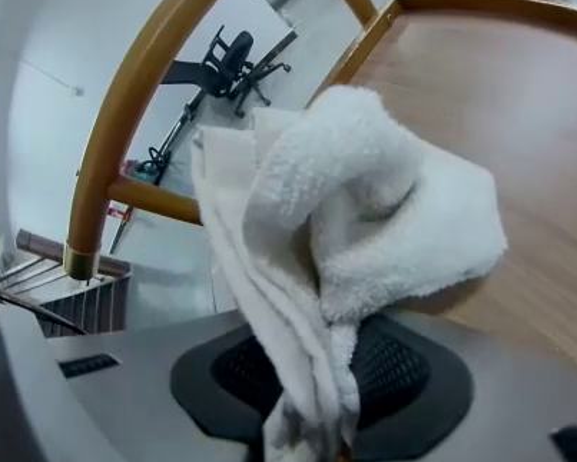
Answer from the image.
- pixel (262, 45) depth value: 1.72 metres
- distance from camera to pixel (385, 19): 0.11 metres
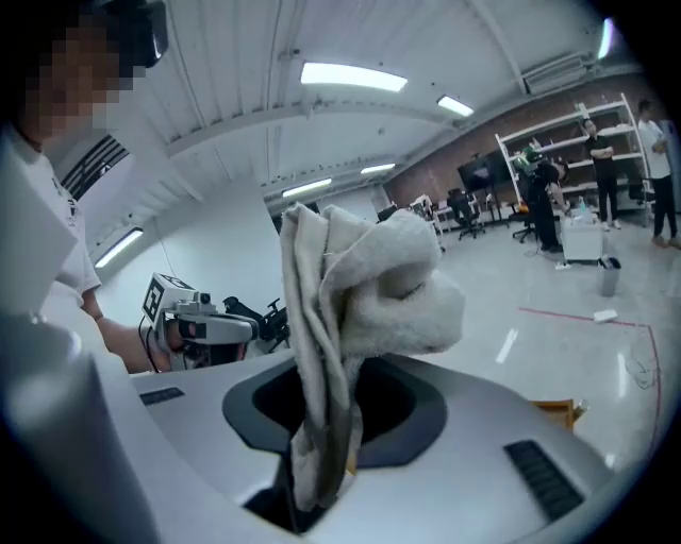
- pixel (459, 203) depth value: 2.86 metres
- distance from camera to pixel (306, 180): 3.34 metres
